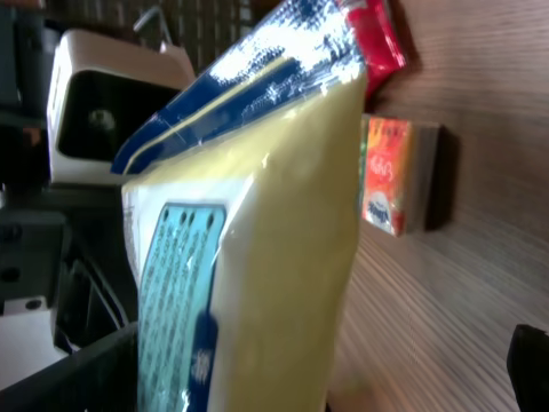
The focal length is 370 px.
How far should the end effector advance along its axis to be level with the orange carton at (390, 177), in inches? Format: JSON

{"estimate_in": 6.0}

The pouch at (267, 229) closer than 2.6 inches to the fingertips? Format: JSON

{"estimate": true}

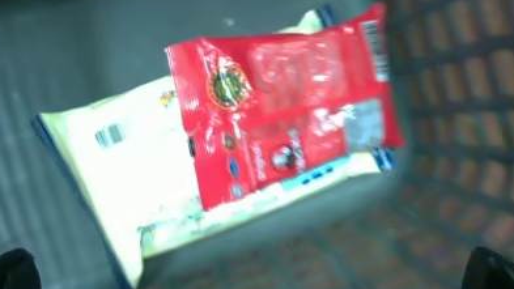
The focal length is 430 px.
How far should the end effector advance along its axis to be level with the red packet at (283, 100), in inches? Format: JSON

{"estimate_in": 7.6}

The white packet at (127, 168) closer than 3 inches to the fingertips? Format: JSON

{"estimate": false}

